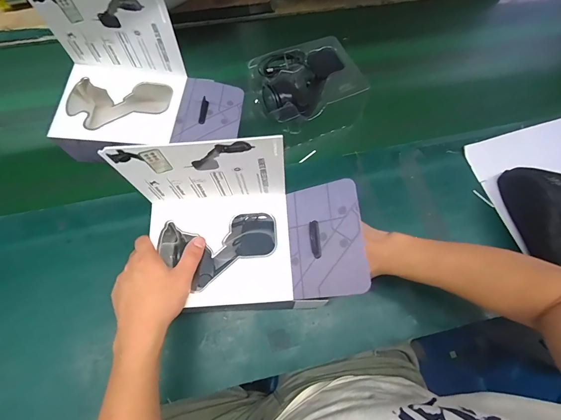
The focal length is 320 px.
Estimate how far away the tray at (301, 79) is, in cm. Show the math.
Endpoints: (262, 109), (355, 63)
Actual size ~ 19.9 cm
Size in the image = sqrt((355 - 262)**2 + (109 - 63)**2) = 104 px
Distance from the camera = focal length * actual size / size in the image = 320 * 19.9 / 104 = 61.2 cm
